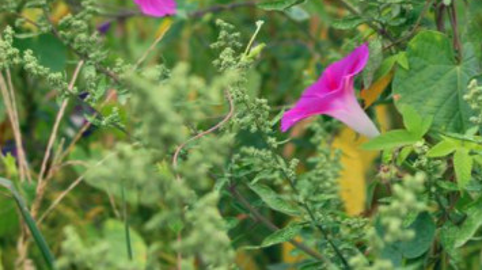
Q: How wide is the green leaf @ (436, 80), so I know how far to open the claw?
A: 44 millimetres.
